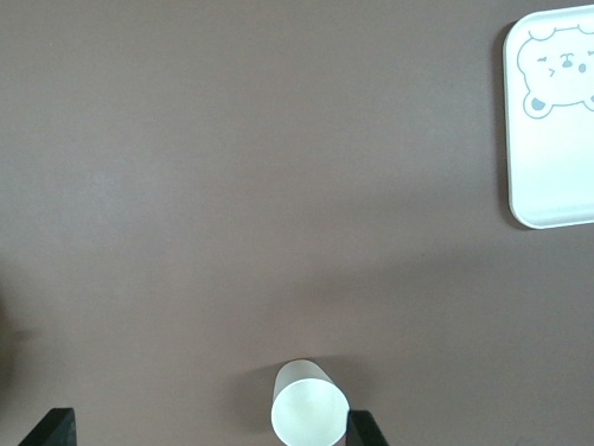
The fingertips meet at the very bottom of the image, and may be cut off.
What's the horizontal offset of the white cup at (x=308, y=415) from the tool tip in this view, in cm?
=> Estimate: 7.8 centimetres right.
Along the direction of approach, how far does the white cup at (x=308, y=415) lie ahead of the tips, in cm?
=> 27.8 centimetres or so.
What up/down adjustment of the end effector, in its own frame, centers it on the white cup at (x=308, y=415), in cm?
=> Go 11.4 centimetres down.
